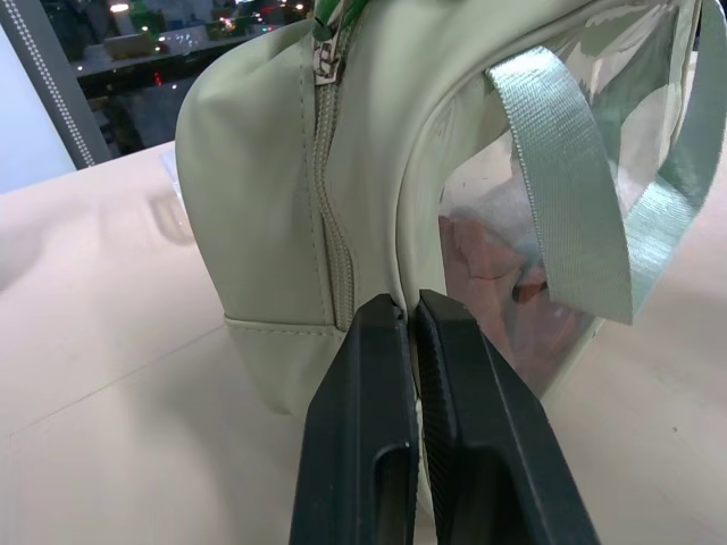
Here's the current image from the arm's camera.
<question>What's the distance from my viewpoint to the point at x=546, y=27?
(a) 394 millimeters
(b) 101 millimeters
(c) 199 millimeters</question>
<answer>b</answer>
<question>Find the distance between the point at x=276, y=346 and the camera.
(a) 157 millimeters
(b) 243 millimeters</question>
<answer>a</answer>
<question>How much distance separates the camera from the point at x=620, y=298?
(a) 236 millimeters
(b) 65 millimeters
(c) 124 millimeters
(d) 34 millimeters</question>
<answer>c</answer>
